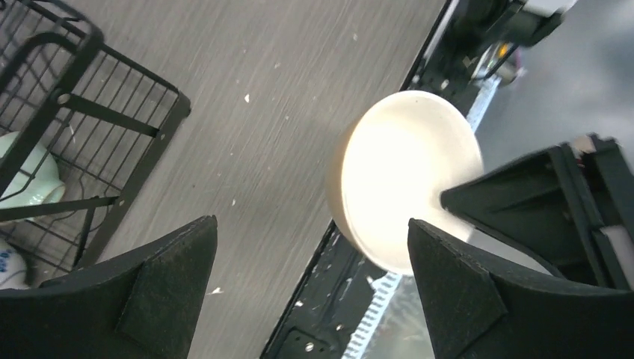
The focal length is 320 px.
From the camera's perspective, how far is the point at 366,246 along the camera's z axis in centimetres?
20.2

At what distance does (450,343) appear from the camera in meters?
0.102

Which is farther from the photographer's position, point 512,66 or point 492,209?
point 512,66

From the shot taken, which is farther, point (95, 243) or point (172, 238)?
point (95, 243)

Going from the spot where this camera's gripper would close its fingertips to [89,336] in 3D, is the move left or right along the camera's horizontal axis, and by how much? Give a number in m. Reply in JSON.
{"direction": "left", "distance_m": 0.044}

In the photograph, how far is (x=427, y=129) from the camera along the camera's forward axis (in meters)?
0.230

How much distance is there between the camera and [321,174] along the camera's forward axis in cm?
47.7

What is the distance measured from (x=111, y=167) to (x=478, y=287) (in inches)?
18.94

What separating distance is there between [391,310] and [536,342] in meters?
0.463

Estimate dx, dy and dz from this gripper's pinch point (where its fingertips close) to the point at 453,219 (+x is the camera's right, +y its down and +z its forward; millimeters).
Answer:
(101, 9, 83)

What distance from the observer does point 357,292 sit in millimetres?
484

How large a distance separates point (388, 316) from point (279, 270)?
0.181 metres

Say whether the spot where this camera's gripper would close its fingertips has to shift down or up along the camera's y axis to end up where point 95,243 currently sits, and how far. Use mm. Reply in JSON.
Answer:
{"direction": "down", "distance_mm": 57}

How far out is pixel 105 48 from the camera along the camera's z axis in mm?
407

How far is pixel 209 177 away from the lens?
459 millimetres

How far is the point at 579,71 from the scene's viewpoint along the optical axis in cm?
52.6

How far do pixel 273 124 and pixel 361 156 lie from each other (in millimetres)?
260

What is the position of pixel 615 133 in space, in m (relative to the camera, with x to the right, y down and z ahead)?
(0.502, -0.081, 0.537)

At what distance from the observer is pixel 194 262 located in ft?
0.393

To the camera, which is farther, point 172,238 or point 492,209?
point 492,209

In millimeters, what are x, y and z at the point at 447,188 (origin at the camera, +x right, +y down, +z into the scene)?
(97, 5, 239)

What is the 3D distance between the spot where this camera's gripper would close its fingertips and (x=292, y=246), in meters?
0.335

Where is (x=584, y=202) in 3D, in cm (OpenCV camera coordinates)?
(13.5, 1.0, 16.2)

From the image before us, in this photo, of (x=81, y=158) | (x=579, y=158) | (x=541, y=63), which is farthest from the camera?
(x=541, y=63)

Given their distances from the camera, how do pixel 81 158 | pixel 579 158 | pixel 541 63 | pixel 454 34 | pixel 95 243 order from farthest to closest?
1. pixel 541 63
2. pixel 454 34
3. pixel 81 158
4. pixel 95 243
5. pixel 579 158

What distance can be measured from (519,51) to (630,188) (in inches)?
17.77

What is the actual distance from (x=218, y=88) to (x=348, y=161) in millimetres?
341
